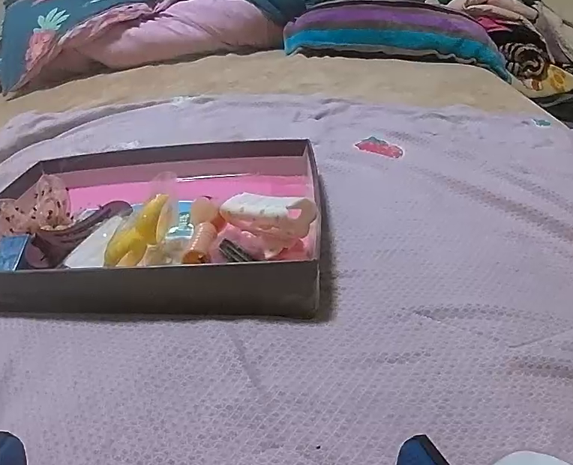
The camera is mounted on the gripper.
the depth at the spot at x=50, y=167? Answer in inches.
18.7 in.

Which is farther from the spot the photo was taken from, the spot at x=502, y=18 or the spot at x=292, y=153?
The spot at x=502, y=18.

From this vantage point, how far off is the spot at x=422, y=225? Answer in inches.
14.5 in.

